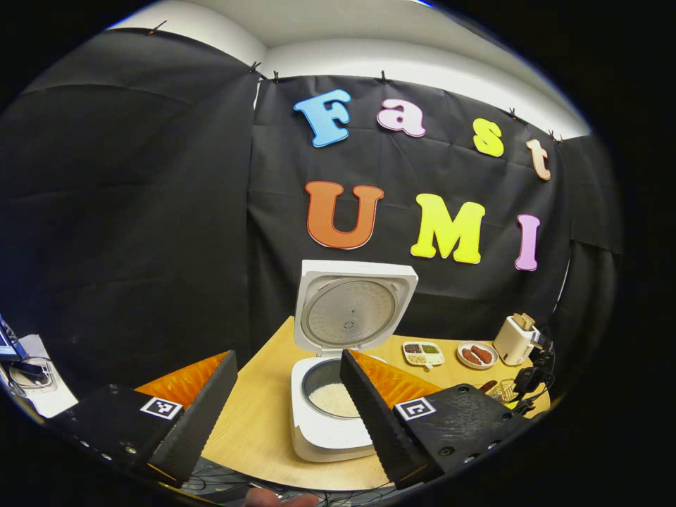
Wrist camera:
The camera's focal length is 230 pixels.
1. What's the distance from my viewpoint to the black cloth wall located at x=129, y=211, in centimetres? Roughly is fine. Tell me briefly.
Approximately 39 cm.
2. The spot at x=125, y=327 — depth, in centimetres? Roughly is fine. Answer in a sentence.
It's roughly 38 cm from the lens.
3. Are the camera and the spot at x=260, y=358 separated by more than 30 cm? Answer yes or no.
yes
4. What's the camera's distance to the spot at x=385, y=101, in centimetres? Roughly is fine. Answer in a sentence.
It's about 78 cm away.
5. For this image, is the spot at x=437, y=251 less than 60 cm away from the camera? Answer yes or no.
no
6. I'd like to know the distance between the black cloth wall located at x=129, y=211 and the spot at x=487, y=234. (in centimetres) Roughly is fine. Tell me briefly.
About 125 cm apart.
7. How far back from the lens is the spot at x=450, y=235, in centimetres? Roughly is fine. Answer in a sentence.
It's about 83 cm away.
